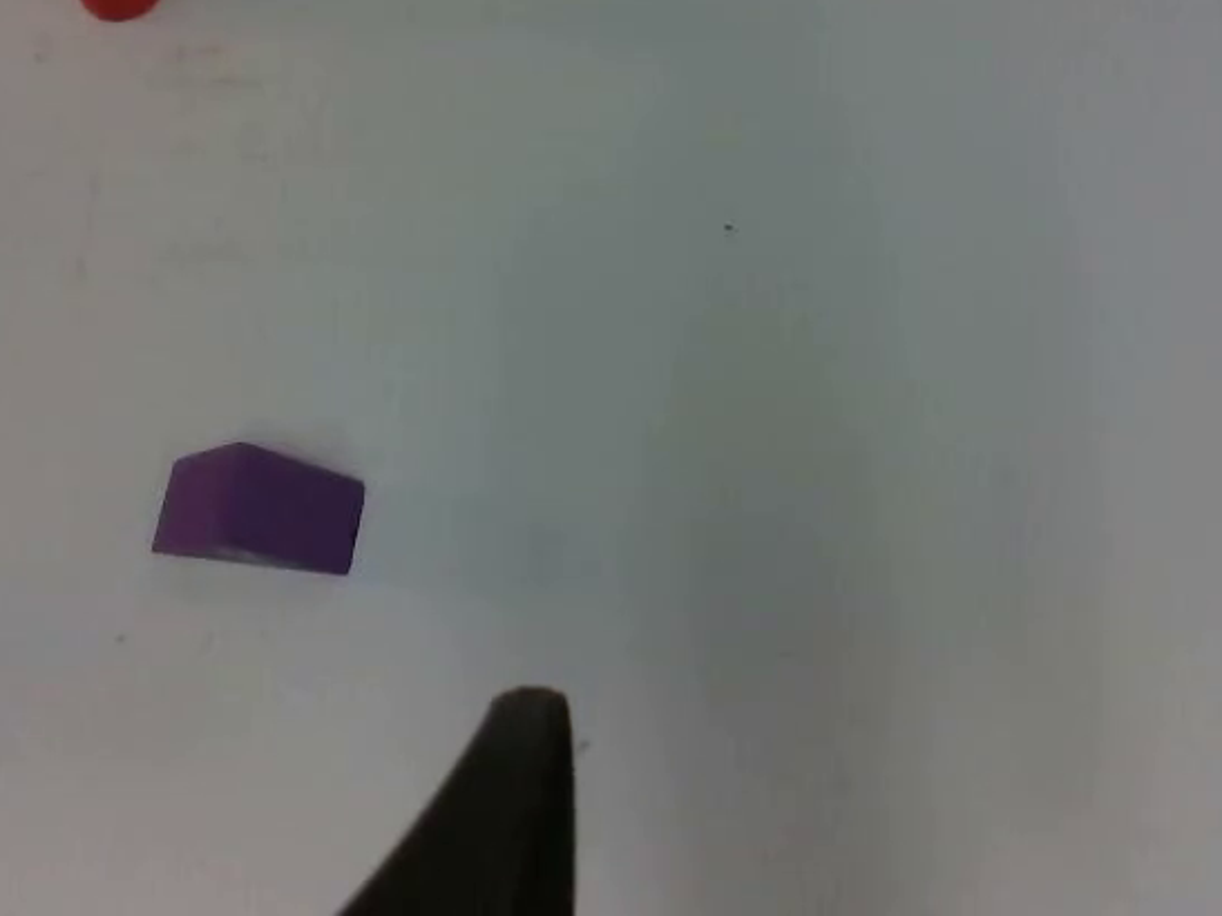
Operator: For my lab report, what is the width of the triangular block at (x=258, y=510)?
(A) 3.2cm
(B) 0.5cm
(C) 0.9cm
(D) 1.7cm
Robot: (A)
